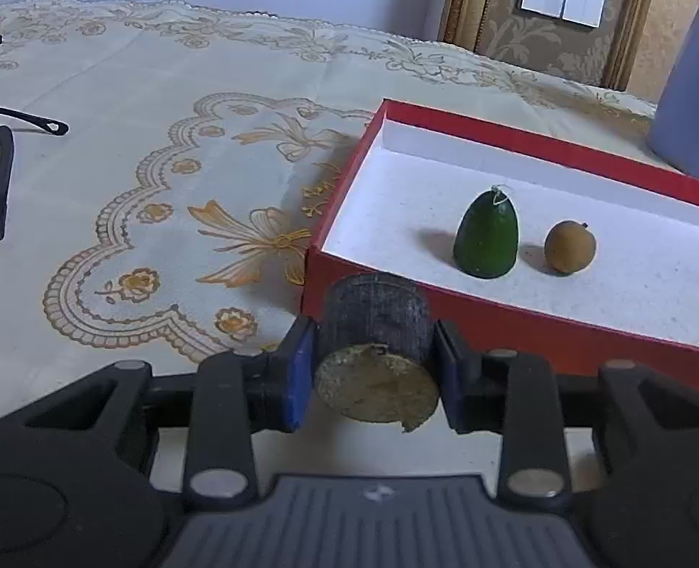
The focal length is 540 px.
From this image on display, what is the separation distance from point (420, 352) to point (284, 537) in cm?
7.6

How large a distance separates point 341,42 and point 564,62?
1.776 ft

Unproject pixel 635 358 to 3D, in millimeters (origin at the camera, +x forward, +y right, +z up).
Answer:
(185, 108, -32)

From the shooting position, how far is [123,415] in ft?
0.264

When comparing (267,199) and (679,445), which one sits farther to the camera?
(267,199)

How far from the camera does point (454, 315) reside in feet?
0.625

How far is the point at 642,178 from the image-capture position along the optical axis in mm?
327

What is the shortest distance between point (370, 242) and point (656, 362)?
143 mm

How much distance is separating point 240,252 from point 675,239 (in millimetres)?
276

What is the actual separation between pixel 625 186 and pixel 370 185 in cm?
17.8

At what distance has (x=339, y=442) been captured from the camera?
0.171 m

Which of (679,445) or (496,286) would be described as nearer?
(679,445)

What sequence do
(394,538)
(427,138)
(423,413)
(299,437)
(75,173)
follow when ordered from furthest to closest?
(427,138), (75,173), (299,437), (423,413), (394,538)

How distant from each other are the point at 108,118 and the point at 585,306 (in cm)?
31.4

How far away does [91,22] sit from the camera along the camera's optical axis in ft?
1.650

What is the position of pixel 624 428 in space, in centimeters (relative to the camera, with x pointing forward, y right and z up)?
(7.5, 4.2, -2.4)

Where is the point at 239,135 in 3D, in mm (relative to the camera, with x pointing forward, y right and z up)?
(336, -72, 95)

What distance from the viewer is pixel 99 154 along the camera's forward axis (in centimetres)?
28.9

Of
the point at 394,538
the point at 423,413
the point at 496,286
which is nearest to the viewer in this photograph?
the point at 394,538

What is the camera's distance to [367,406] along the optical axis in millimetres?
135

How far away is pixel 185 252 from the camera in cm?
23.2

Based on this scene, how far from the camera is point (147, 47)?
45.7cm

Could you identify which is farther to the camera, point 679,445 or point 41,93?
point 41,93
